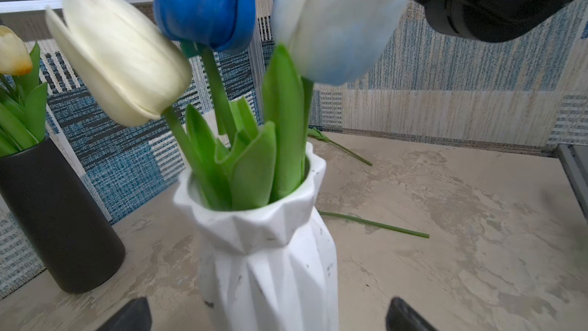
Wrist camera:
what depth is the black vase at [77, 245] at 35.9 cm.
Depth reading at the white vase at [268, 284]? 10.8 cm.
What's the distance between the black vase at [77, 245] and the white tulip at [132, 68]? 38.0 cm.
What would the black vase at [77, 245] measure tip to tip? 20.9 cm.
Please tell me the depth of the white tulip at [132, 68] as seen from the camera. 8.4 cm.
